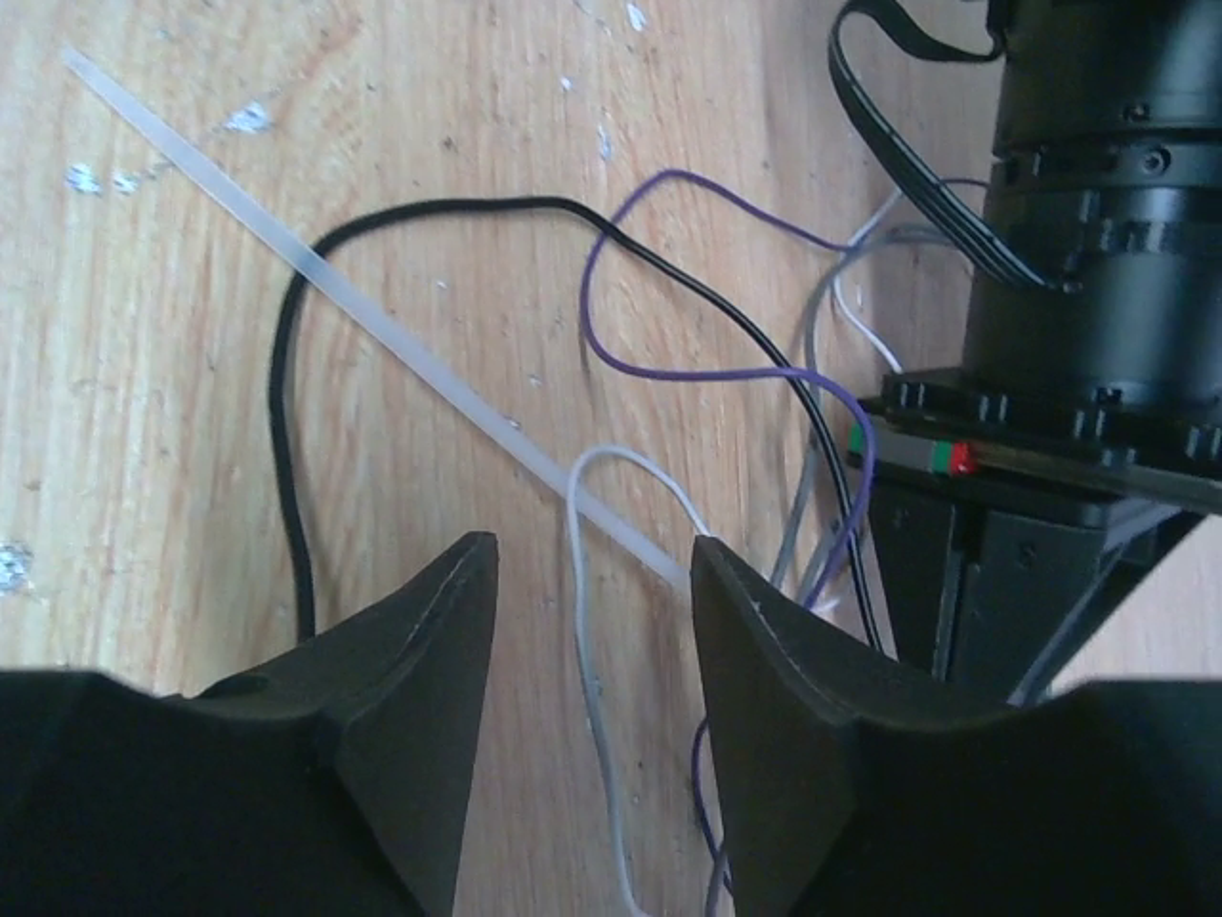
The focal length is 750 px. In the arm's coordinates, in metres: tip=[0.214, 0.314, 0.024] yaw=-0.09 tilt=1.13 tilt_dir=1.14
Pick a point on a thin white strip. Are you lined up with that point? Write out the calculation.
Thin white strip: pixel (197, 167)
Where the gripper would land if lowered vertically: (540, 555)
Gap right in the picture: about -0.072 m
Gap up in the picture: about 0.065 m
Picture right, in the arm's axes = (cos(yaw), sin(yaw)) = (cos(-0.09), sin(-0.09)) = (0.996, -0.090)
Picture up, in the arm's axes = (-sin(yaw), cos(yaw)) = (0.090, 0.996)
Move = gap right * picture right + gap up * picture up = -0.072 * (0.996, -0.090) + 0.065 * (0.090, 0.996) = (-0.066, 0.071) m
Goal = tip + move = (0.214, 0.314) + (-0.066, 0.071) = (0.148, 0.385) m
Distance to move = sqrt((-0.066)^2 + 0.071^2) = 0.097 m
Lined up (within 0.02 m)? 0.097 >= 0.02, so no
